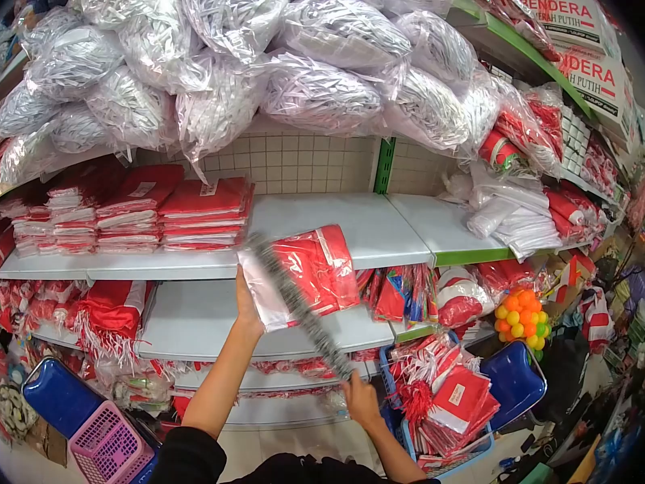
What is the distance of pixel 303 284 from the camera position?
49.6 cm

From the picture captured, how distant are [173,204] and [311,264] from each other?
1.115 feet

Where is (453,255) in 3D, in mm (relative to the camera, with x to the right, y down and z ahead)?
(359, 37, 611)

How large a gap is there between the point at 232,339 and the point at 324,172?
23.56 inches

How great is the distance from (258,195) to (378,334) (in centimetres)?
61.1

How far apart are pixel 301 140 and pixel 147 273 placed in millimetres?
579

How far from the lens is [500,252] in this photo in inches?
26.29

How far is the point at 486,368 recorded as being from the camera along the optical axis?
2.661 ft

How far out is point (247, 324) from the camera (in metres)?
0.40

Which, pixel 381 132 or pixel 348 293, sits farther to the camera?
pixel 348 293

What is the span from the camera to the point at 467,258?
0.63 metres

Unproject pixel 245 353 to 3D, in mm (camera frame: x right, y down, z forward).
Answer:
(-129, 189, 375)

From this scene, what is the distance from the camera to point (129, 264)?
0.47 meters

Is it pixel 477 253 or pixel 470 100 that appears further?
pixel 477 253

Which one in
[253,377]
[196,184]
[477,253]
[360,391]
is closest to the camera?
[360,391]

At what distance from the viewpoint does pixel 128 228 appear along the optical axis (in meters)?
0.44

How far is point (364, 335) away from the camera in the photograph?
768 mm

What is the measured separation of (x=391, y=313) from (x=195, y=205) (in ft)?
2.21

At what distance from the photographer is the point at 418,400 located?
64.7 cm

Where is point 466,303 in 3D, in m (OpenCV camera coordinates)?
(0.517, 0.217, 0.760)

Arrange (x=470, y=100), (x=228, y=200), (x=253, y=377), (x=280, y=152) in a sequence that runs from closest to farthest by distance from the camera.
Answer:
1. (x=470, y=100)
2. (x=228, y=200)
3. (x=280, y=152)
4. (x=253, y=377)

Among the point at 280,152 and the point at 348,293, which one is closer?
the point at 348,293

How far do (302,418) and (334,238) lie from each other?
1076 millimetres
